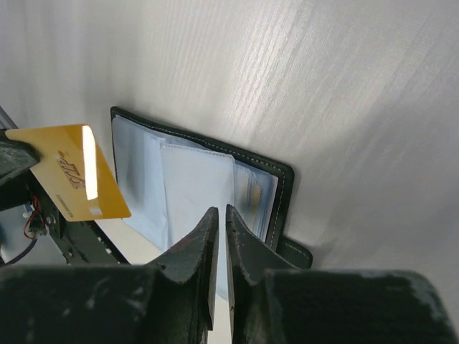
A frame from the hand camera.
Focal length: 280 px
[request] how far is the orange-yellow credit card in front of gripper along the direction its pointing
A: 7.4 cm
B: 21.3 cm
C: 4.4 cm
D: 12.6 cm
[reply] C
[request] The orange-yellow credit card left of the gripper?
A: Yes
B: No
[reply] A
